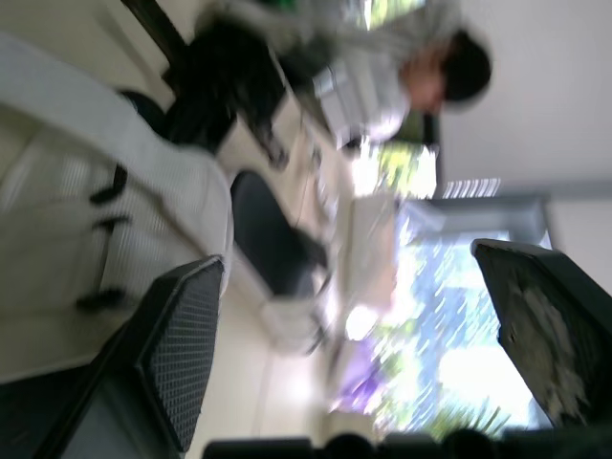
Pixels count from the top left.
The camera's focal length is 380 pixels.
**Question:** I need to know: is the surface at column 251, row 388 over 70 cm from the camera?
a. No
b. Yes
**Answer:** a

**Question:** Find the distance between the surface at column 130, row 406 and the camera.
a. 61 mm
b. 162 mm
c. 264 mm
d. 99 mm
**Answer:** a

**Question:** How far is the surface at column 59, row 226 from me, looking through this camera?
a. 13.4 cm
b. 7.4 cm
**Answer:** a

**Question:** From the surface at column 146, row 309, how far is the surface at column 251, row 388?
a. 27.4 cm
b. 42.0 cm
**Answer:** a

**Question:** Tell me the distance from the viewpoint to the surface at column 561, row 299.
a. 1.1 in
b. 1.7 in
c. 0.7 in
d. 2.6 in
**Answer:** d

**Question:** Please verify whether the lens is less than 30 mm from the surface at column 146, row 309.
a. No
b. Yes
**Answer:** a

